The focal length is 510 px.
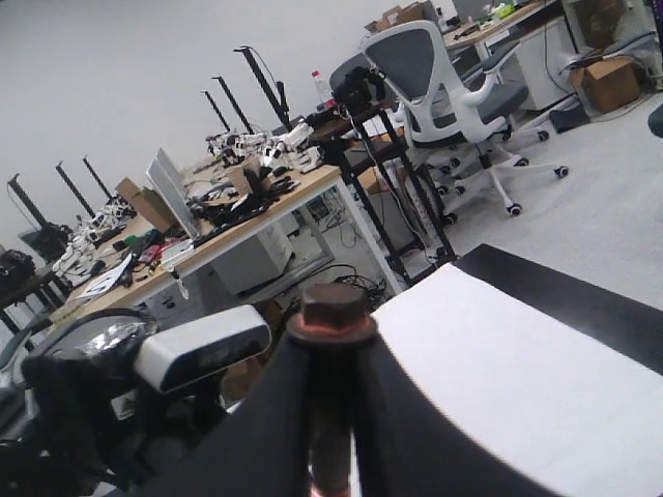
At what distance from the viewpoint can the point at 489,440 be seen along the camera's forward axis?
20.15 inches

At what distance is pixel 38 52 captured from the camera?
4164 mm

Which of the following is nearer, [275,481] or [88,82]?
[275,481]

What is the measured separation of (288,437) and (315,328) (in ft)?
0.108

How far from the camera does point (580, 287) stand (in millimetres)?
656

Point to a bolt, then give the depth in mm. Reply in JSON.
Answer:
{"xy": [332, 311], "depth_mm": 103}

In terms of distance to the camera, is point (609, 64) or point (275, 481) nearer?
point (275, 481)

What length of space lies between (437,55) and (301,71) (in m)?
2.643

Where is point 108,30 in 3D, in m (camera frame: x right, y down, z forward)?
(-1.872, -1.622, 4.259)

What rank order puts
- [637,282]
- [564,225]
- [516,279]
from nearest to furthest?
1. [516,279]
2. [637,282]
3. [564,225]

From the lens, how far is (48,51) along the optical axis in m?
4.180

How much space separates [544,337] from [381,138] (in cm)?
186.4

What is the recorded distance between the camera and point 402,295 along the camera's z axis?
2.750 ft

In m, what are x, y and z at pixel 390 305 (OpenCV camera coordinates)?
(0.094, 0.133, 0.829)

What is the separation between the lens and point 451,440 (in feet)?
0.239

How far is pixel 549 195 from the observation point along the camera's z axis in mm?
2517

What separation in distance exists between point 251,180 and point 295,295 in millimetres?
1133

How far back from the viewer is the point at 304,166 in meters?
2.106
